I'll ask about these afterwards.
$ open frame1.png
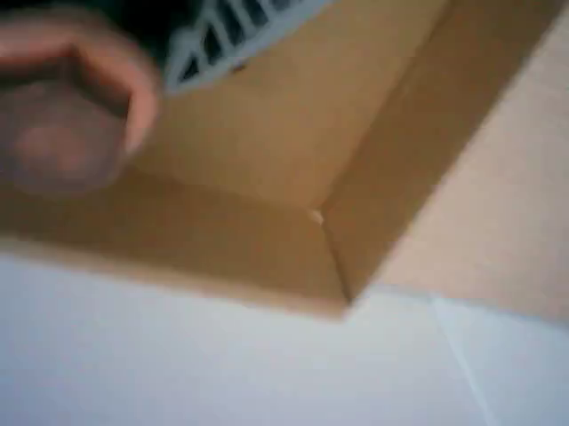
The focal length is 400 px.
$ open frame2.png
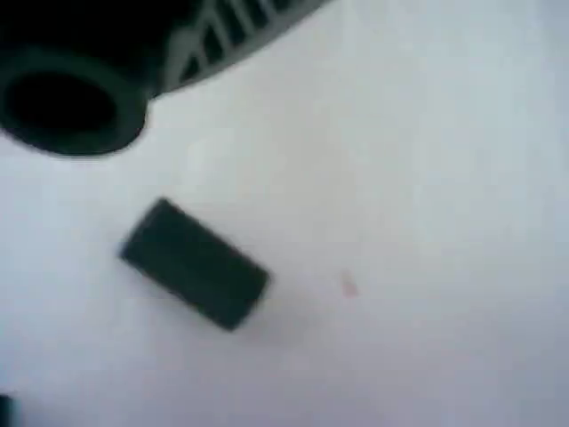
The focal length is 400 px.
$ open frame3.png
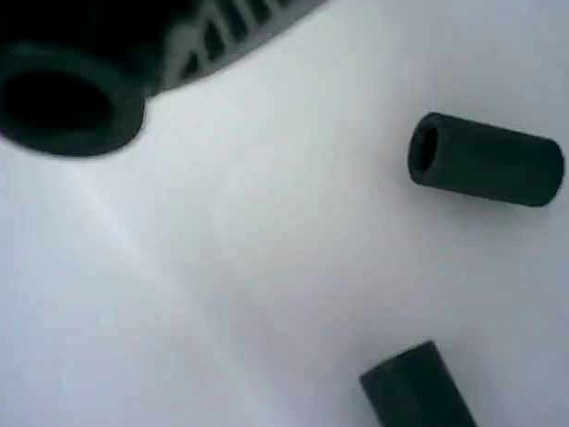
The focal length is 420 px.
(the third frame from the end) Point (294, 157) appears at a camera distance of 153 millimeters.
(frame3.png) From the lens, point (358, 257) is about 112 millimeters away.
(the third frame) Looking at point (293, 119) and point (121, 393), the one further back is point (293, 119).
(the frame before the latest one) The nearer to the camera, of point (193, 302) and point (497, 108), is point (193, 302).
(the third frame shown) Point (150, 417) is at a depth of 90 millimeters.
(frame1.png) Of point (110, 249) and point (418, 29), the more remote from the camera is point (418, 29).
